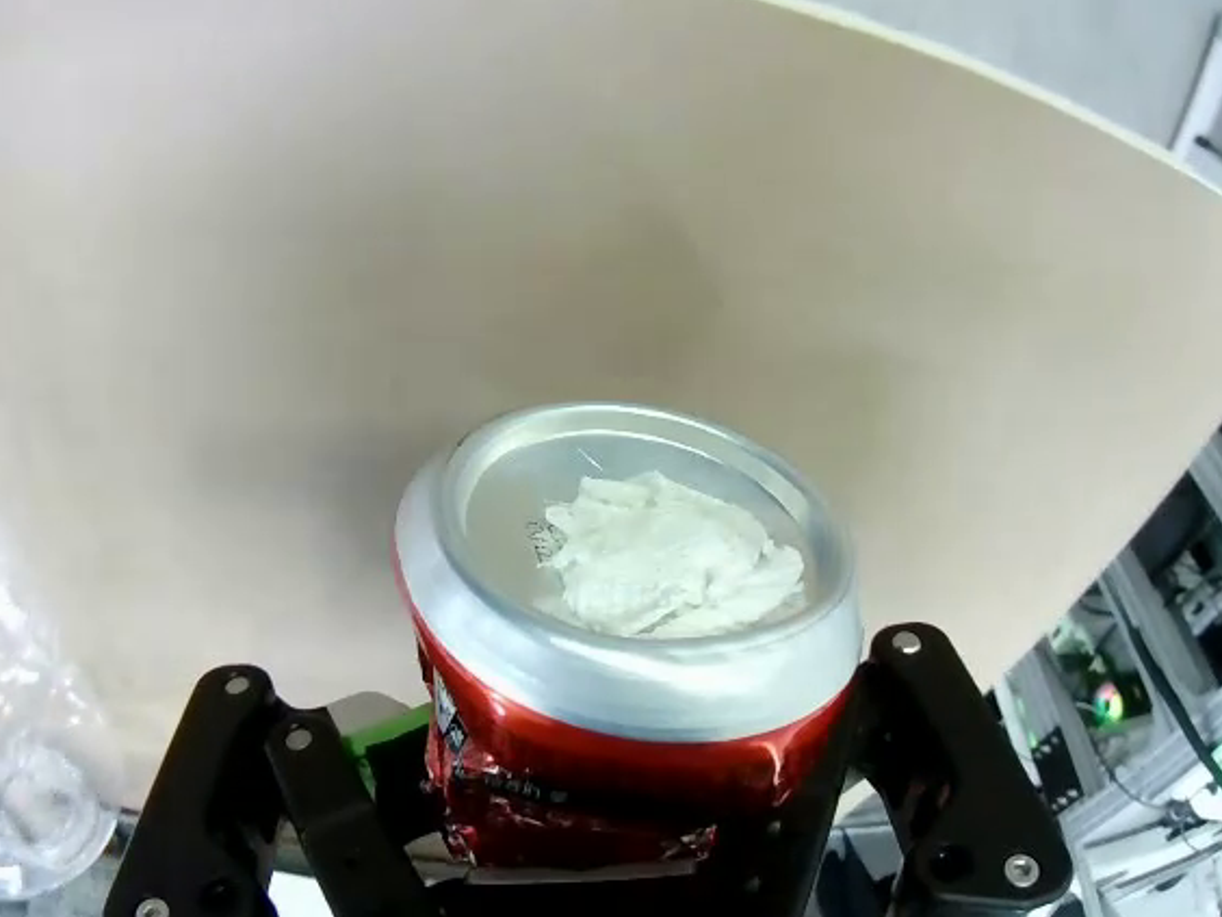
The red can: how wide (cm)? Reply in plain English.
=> Just about 5.3 centimetres.
